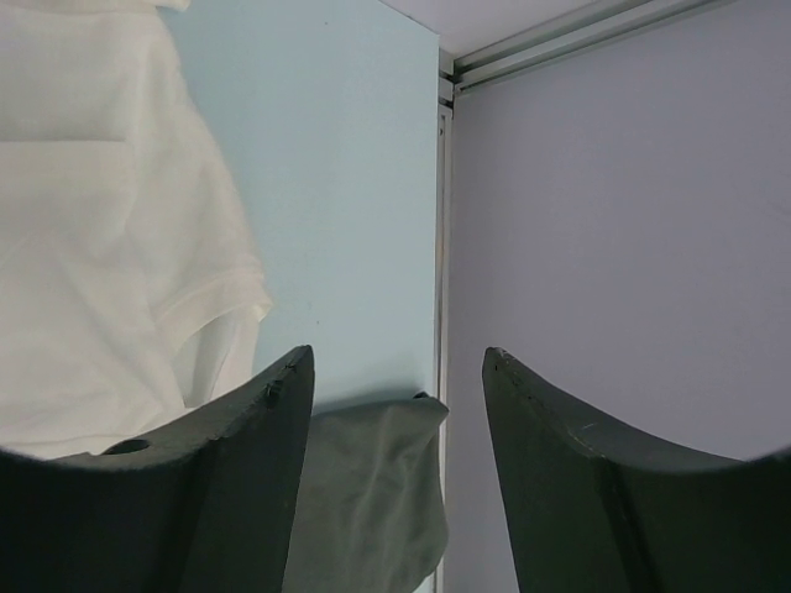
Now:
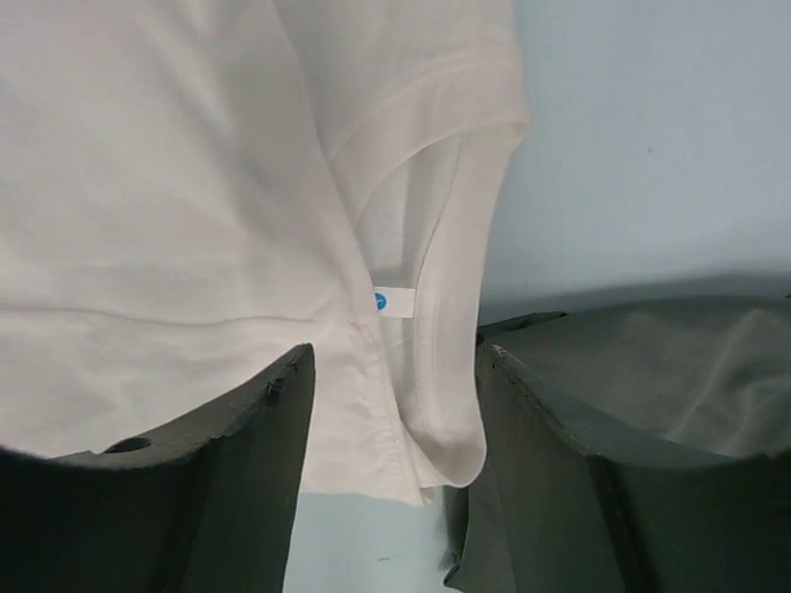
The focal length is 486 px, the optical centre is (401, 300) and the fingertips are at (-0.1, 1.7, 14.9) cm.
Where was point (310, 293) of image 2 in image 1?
[137, 416]
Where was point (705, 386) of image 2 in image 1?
[377, 459]
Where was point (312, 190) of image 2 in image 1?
[143, 346]
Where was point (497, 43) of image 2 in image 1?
[252, 263]
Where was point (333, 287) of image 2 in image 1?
[154, 410]
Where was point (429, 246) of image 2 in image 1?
[217, 378]
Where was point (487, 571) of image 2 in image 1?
out of view
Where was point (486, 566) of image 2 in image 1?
out of view
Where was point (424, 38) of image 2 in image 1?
[214, 260]
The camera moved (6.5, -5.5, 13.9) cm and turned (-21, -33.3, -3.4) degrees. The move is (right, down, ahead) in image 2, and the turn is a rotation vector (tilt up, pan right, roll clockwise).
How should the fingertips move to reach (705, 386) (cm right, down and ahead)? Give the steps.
Same point in image 1: (377, 459)
Lens distortion: small
With the camera's turn undone = (377, 459) rotated by (21, 33.3, 3.4) degrees = (678, 287)
Parallax in y = 287 − 386 = -99 px
Pixels from centre = 287 − 300 = -13 px
Depth = (focal length × move down − pixels from centre × move ahead) / parallax = (486 × (-5.5) − (-13) × 13.9) / (-99) = (-2673 − (-180.7)) / (-99) = -2492.3 / (-99) = 25.2 cm
Right of the camera ≈ 16.0 cm
Down from the camera ≈ 4.5 cm
Offset = (right, down, depth) − fingertips = (16.0, 4.5, 25.2) − (-0.1, 1.7, 14.9) = (16.1, 2.8, 10.3) cm
Between the fingers? no
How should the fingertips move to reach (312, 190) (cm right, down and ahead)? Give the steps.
Same point in image 1: (143, 346)
Lens distortion: small
With the camera's turn undone = (143, 346) rotated by (21, 33.3, 3.4) degrees = (449, 158)
Parallax in x = 449 − 312 = 137 px
Pixels from centre = 449 − 401 = 48 px
Depth = (focal length × move right − pixels from centre × move ahead) / parallax = (486 × 6.5 − 48 × 13.9) / 137 = (3159 − 667.2) / 137 = 2491.8 / 137 = 18.2 cm
Right of the camera = (x − centre x) × depth / focal length = (312 − 401) × 18.2 / 486 = -3.3 cm
Down from the camera = (y − centre y) × depth / focal length = (190 − 300) × 18.2 / 486 = -4.1 cm
Offset = (right, down, depth) − fingertips = (-3.3, -4.1, 18.2) − (-0.1, 1.7, 14.9) = (-3.2, -5.8, 3.3) cm
Between the fingers? no
